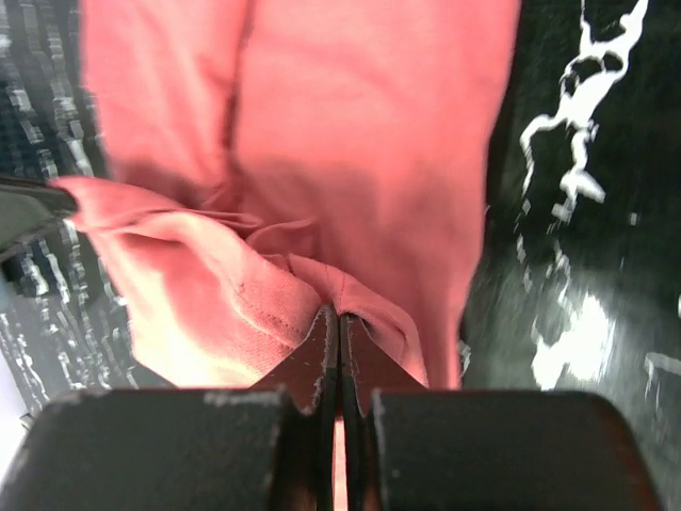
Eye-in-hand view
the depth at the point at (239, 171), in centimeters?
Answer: 19.9
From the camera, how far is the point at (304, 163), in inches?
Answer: 7.2
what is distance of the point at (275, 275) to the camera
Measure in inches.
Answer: 6.1
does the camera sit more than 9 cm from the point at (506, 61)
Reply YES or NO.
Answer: YES
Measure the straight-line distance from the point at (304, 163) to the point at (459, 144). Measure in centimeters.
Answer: 6.7
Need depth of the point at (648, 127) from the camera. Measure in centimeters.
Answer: 12.1
